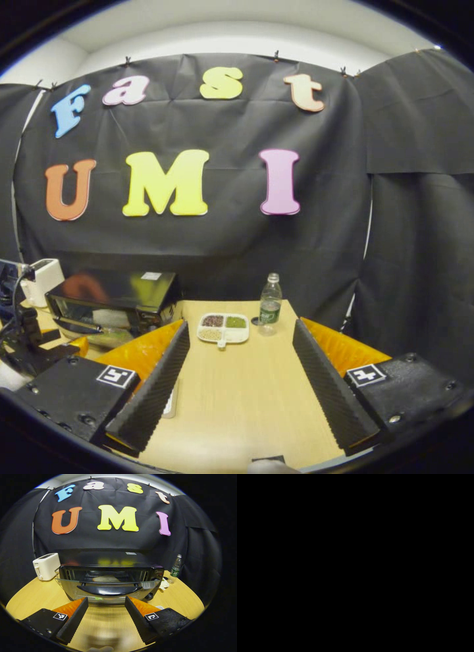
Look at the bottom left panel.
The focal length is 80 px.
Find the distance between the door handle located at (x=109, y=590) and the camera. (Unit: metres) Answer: 0.142 m.
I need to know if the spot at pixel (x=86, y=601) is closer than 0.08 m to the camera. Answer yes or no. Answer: No.
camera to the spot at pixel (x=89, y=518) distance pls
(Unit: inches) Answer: 18.9 in.
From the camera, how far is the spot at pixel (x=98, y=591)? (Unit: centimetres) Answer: 13.6 cm.
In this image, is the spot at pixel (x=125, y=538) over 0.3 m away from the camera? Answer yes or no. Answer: Yes.
